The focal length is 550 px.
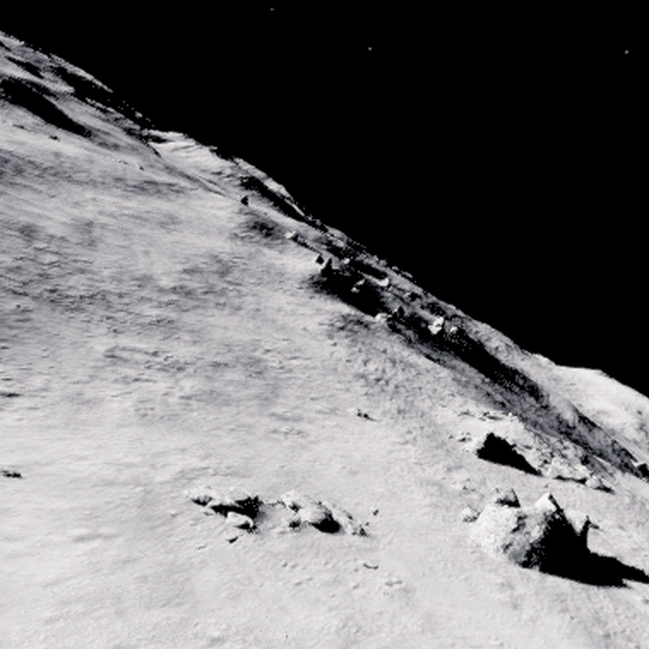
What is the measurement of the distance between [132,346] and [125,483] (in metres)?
21.7

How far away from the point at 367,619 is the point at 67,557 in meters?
8.17

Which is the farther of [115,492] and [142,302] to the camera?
[142,302]

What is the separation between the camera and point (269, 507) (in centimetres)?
2051

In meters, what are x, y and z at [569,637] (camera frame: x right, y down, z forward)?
(7.51, 9.64, 15.81)

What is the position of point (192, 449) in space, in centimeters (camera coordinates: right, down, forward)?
(-621, 597, 2493)

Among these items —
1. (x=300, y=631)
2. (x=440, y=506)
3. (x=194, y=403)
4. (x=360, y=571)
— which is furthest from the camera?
(x=194, y=403)

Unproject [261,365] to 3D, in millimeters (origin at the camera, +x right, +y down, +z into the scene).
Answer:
(-5790, 4015, 49448)

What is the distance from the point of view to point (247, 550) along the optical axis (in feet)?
53.9

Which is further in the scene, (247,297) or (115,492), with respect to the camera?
(247,297)

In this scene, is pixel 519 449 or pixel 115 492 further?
pixel 519 449

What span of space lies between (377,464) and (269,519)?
14.0 m

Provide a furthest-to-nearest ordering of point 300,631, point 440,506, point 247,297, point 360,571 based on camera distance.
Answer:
point 247,297
point 440,506
point 360,571
point 300,631

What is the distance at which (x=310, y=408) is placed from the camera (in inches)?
1663

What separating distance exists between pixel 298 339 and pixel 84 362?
31888 mm

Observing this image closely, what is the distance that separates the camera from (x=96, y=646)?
10.3 m

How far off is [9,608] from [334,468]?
19531 mm

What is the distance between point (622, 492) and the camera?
4563 centimetres

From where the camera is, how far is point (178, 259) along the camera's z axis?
73189 millimetres

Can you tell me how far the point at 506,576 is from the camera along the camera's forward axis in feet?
64.9

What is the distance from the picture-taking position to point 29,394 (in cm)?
2502

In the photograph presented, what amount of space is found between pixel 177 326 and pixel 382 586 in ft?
123

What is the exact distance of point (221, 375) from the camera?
42427mm
